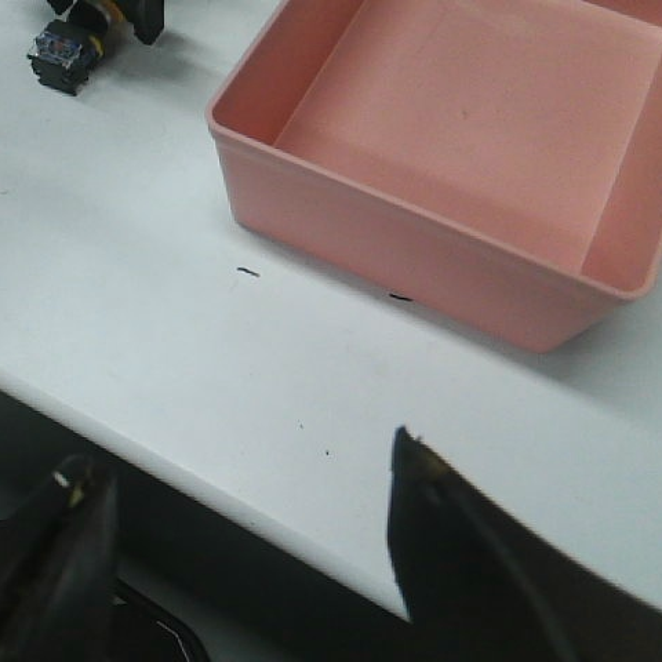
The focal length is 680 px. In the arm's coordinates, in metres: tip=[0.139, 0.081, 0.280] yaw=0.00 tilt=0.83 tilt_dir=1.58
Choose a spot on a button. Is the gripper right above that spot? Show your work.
Button: pixel (75, 47)
Spot straight below the gripper: (261, 644)
Error right in the image: about -0.118 m
Error up in the image: about 0.368 m
Image right, in the arm's axes = (cos(yaw), sin(yaw)) = (cos(0.00), sin(0.00)) = (1.000, 0.000)
Image up, in the arm's axes = (-sin(yaw), cos(yaw)) = (0.000, 1.000)
Move = error right * image right + error up * image up = -0.118 * (1.000, 0.000) + 0.368 * (0.000, 1.000) = (-0.118, 0.368) m
New position = tip + move = (0.139, 0.081) + (-0.118, 0.368) = (0.021, 0.449) m
Distance to move = sqrt((-0.118)^2 + 0.368^2) = 0.386 m
Lined up (within 0.02 m)? 0.386 >= 0.02, so no
